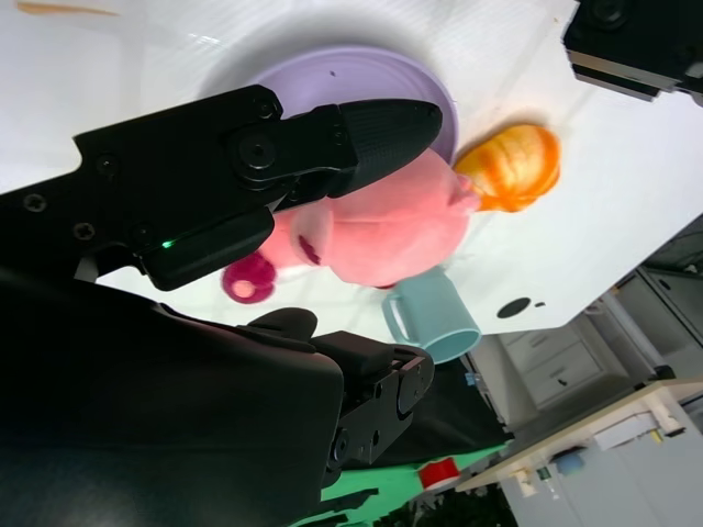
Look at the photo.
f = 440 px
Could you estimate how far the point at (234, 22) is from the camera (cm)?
Looks like 24.9 cm.
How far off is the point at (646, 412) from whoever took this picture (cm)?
About 179.4 cm.
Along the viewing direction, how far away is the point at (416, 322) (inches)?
It's 18.3 in away.
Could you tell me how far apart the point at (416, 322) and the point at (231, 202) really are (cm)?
I get 40.0 cm.
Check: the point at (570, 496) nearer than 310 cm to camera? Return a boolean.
true
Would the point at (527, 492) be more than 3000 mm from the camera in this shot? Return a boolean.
false
